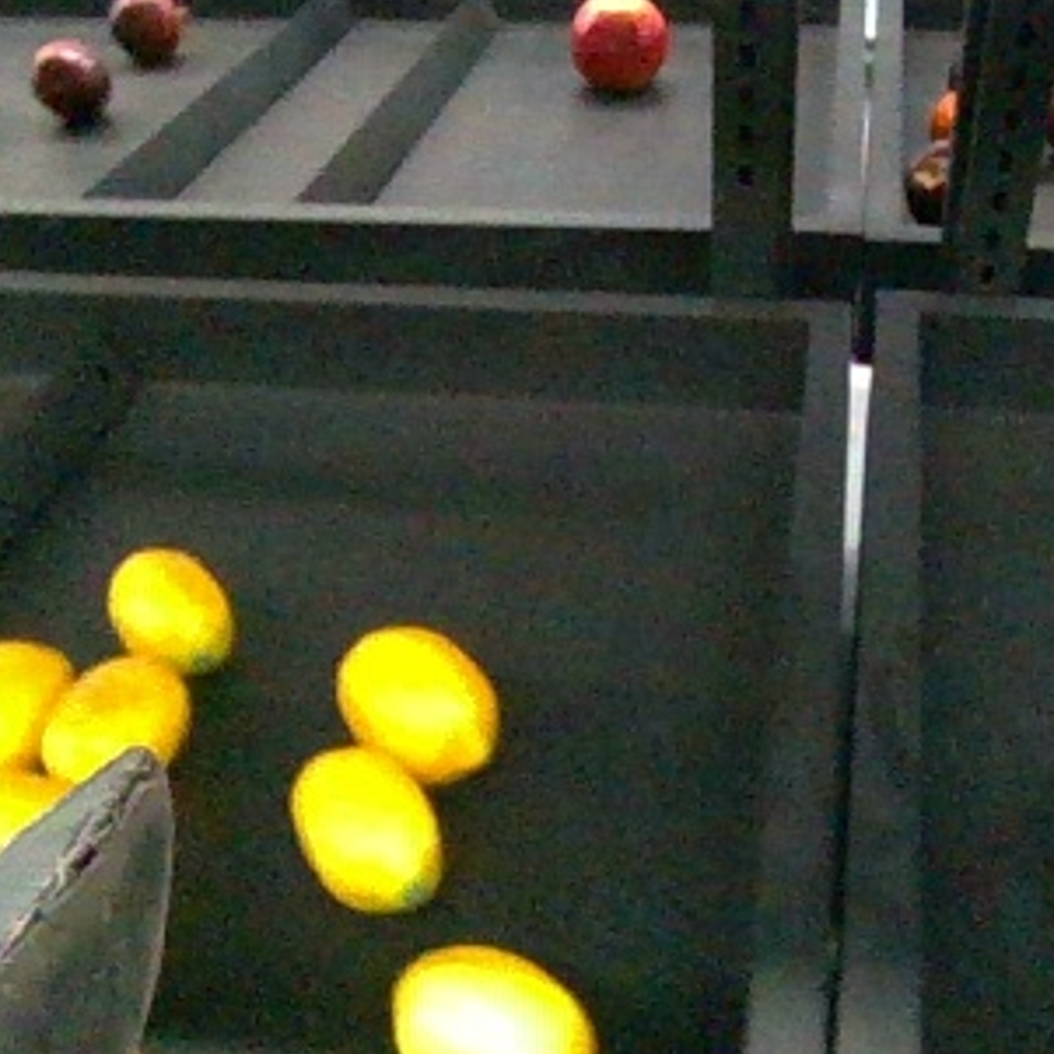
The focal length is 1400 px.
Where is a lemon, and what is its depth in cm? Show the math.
Pixel: (495, 1034)
Edges: (393, 1043), (597, 1043)
Size in pixels = 597 - 393 = 204 px
Physical size ≈ 7.4 cm
Depth = focal length × physical size / size in pixels = 1400 × 7.4 / 204 = 50.8 cm
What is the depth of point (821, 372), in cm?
83.3
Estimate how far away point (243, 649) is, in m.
0.746
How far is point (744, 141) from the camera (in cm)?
85.5
